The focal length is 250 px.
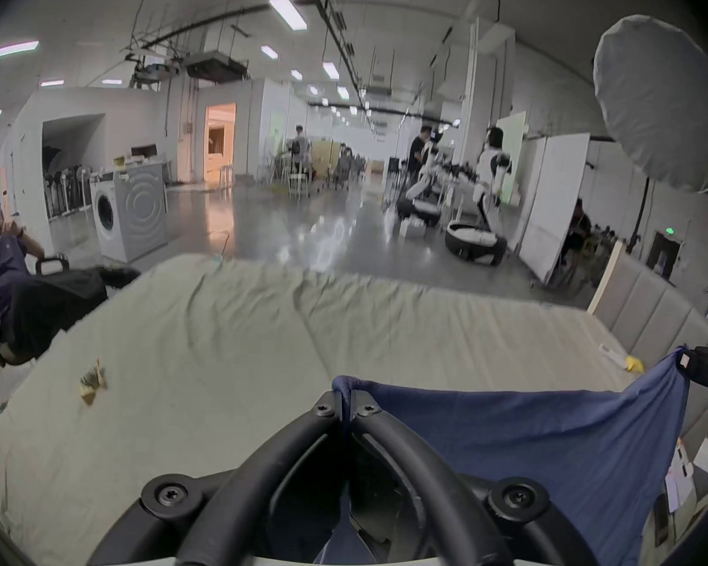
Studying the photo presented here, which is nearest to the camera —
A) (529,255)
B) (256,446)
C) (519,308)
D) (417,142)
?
(256,446)

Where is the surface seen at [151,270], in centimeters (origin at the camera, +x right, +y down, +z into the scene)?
(-76.8, -5.1, 74.0)

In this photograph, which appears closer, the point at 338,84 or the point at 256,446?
the point at 256,446

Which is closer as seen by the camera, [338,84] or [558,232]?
[558,232]

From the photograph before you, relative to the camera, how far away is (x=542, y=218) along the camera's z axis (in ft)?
8.180

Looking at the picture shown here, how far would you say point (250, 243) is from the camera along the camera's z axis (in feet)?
8.109

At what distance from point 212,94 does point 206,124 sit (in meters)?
0.932

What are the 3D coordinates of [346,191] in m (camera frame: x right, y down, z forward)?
(-0.177, -2.221, 5.807)

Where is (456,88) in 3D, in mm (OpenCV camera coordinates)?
(2822, -5269, 5036)

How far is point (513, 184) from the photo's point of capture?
2966 mm

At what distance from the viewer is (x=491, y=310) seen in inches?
31.80

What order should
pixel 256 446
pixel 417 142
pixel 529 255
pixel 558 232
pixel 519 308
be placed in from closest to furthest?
pixel 256 446
pixel 519 308
pixel 558 232
pixel 529 255
pixel 417 142

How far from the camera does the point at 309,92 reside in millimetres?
5731

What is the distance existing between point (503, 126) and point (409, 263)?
3.214 m

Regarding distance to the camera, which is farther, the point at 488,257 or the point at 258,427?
the point at 488,257

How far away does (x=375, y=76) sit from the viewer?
549.1 centimetres

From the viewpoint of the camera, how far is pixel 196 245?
215.5cm

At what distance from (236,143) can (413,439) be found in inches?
297.46

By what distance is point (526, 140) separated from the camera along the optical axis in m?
2.875

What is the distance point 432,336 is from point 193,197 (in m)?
5.558

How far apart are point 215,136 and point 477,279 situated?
7.470 m

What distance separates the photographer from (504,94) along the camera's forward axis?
13.219 ft

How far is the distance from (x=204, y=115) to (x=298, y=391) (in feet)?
26.206
